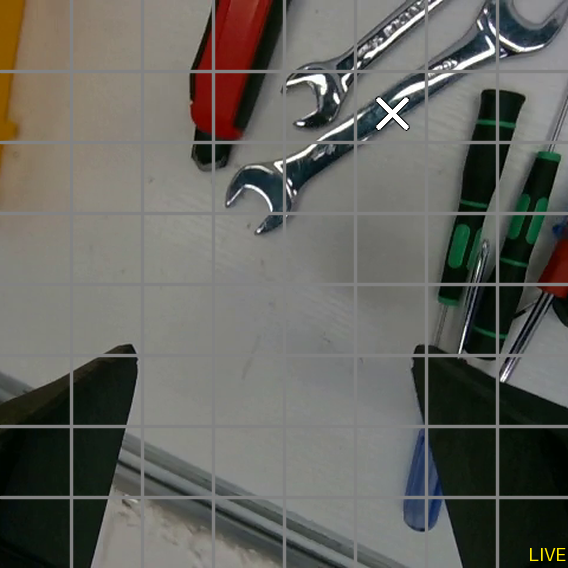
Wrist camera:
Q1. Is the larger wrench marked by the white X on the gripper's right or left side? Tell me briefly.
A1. Should be right.

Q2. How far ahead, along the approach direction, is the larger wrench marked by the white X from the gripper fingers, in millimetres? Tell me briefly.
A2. 123 mm forward.

